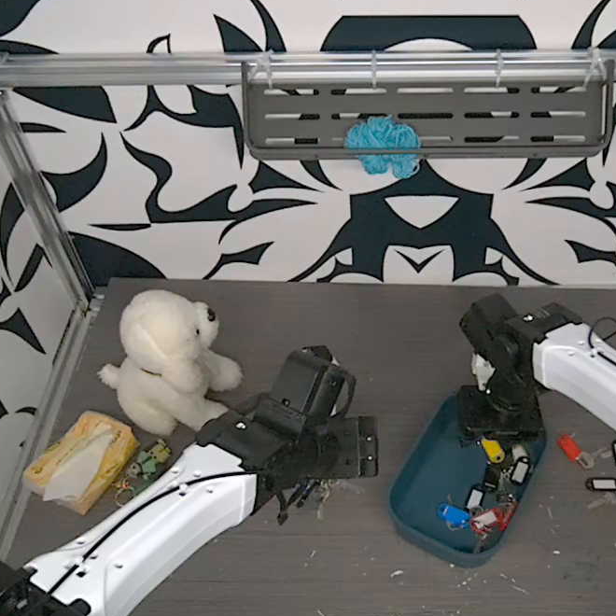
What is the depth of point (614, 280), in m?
1.250
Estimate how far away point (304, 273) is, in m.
1.244
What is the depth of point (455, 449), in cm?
101.9
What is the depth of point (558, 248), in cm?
121.2
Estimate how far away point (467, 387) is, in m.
0.905
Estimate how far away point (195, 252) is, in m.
1.198
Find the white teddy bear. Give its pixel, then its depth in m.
(168, 374), 0.923 m
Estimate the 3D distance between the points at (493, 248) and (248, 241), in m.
0.416
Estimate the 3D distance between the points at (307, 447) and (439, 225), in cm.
59.6
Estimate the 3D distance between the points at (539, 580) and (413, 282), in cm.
55.1
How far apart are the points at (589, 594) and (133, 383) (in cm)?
66.8
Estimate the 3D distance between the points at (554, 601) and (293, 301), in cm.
65.8
